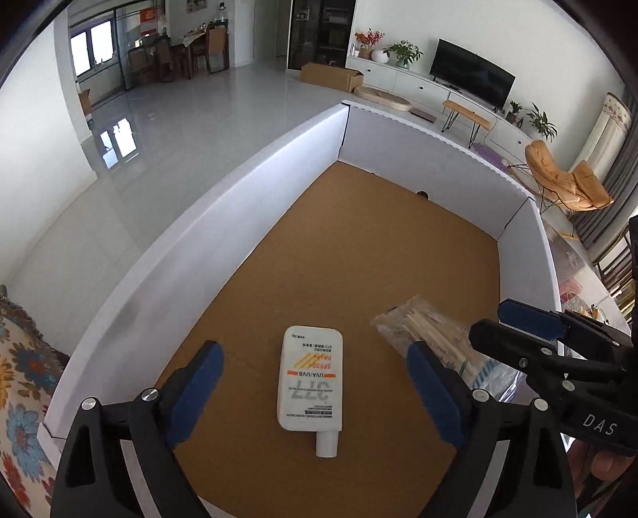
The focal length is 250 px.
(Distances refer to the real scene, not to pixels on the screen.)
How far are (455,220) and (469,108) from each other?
8.332 ft

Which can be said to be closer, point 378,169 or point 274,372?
point 274,372

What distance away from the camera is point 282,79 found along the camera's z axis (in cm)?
221.9

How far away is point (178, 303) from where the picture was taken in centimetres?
15.7

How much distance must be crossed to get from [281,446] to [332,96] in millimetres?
2600

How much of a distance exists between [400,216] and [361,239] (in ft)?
0.243

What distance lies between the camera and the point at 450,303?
0.231 m

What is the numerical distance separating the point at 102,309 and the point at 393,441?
22.5cm

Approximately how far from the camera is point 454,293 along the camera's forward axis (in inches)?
9.41

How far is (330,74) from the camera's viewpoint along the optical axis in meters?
1.894

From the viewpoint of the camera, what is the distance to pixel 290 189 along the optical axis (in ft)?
0.820

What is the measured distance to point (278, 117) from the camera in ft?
5.233

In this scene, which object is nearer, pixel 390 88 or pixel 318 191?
pixel 318 191

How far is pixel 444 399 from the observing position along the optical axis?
70 millimetres

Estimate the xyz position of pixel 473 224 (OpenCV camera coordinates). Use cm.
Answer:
(24.3, -7.8, 30.8)

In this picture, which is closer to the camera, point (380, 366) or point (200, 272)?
point (200, 272)

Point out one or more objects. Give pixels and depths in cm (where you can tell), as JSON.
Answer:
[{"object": "white-walled box", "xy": [223, 223], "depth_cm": 17.0}, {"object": "floral rug", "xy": [20, 379]}, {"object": "white sunscreen tube", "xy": [312, 379], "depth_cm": 16.4}]

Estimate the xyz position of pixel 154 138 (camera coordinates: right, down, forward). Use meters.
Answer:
(-1.229, -1.079, 1.397)
